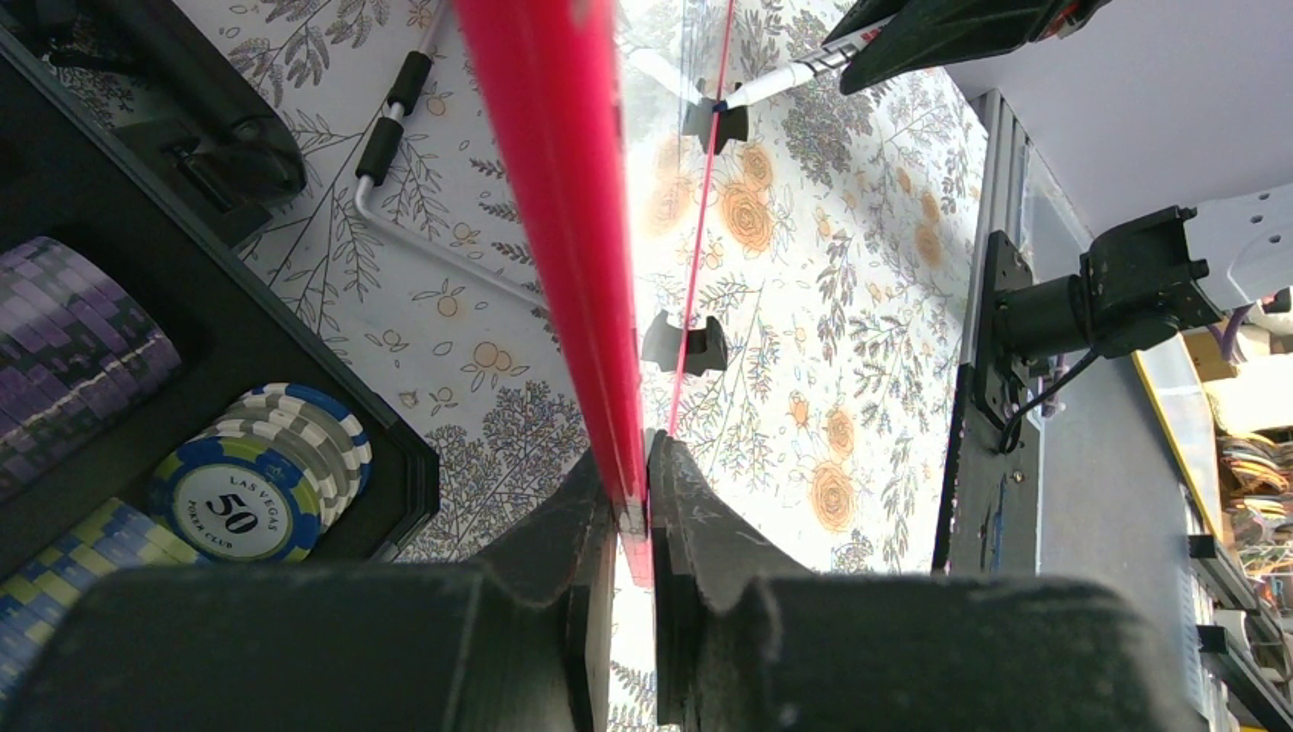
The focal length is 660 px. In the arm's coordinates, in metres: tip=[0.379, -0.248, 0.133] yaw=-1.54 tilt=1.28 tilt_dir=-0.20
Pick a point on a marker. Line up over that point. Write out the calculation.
Marker: at (828, 60)
Going straight down, the gripper lands at: (447, 510)
Gap right in the image ≈ 0.095 m
Gap up in the image ≈ 0.175 m
Image right, in the arm's axes = (cos(yaw), sin(yaw)) = (cos(-1.54), sin(-1.54)) = (0.031, -1.000)
Image up, in the arm's axes = (-sin(yaw), cos(yaw)) = (1.000, 0.031)
Move = gap right × image right + gap up × image up = 0.095 × (0.031, -1.000) + 0.175 × (1.000, 0.031) = (0.178, -0.090) m
Goal = tip + move = (0.379, -0.248) + (0.178, -0.090) = (0.557, -0.338) m
Length of the move = √(0.178² + (-0.090)²) = 0.199 m
Lined up already (within 0.02 m)? 0.199 ≥ 0.02, so no
